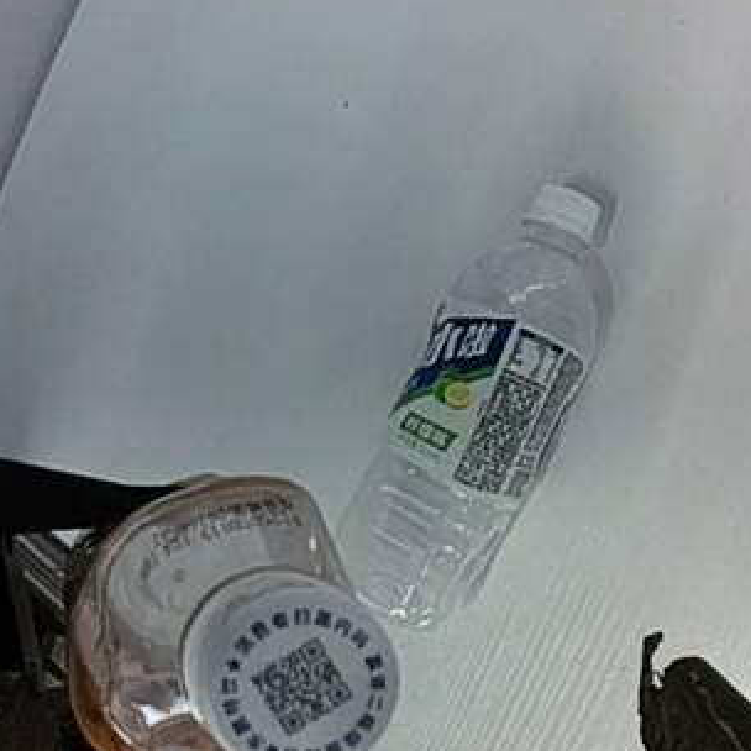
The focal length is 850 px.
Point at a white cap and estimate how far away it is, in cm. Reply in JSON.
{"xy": [562, 208], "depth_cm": 35.8}
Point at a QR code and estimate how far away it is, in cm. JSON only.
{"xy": [300, 685], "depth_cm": 11.5}
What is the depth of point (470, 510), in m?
0.331
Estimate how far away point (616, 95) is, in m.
0.400
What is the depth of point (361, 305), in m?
0.454
